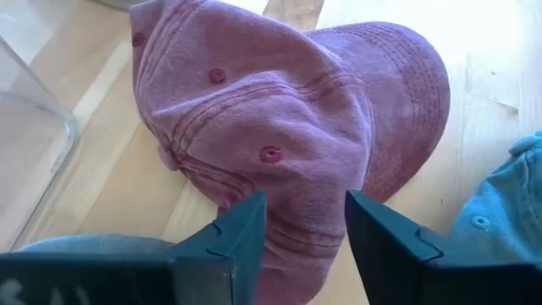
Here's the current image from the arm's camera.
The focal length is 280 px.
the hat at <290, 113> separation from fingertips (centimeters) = 4.3
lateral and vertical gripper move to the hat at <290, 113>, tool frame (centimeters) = left by 0.2; up by 2.9
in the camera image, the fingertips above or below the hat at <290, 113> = below
